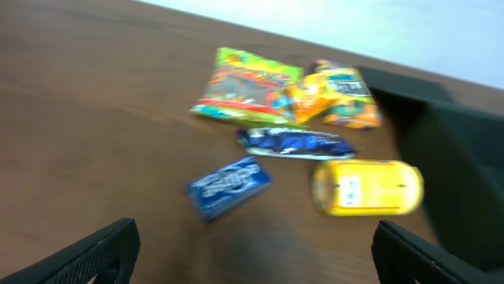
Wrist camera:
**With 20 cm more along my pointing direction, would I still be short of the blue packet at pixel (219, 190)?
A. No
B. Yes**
A

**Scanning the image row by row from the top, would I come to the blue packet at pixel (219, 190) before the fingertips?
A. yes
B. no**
A

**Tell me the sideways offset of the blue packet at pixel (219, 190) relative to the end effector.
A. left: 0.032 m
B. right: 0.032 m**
A

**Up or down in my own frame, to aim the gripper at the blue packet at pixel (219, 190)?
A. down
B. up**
A

